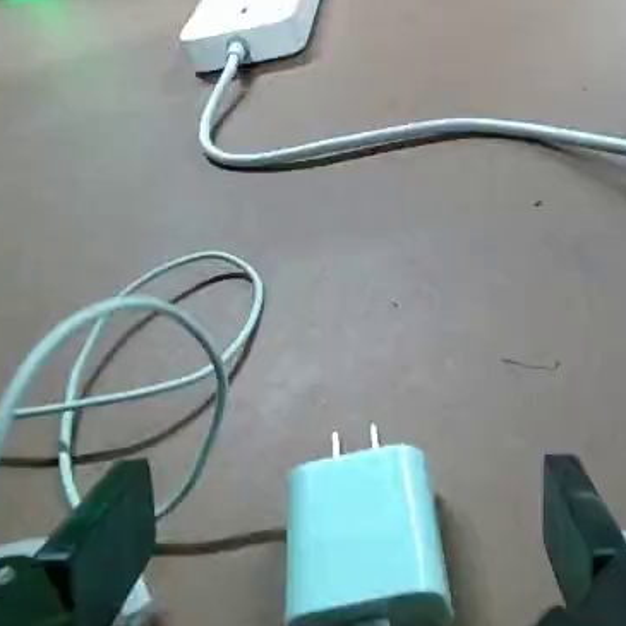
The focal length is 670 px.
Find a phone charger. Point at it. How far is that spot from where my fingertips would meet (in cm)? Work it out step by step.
Where the fingertips would meet: pixel (353, 463), depth ≈ 15.6 cm
Phone charger: pixel (369, 542), depth ≈ 17.5 cm
Ahead = object depth − fingertip depth = 17.5 − 15.6 = 1.9 cm
Right of the fingertips ≈ 0.3 cm
Down from the fingertips ≈ 2.8 cm
Distance = √(ahead² + right² + down²) = √(1.9² + 0.3² + 2.8²) = 3.4 cm
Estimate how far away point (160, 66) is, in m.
0.509
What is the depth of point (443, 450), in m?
0.218
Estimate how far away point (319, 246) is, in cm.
30.9
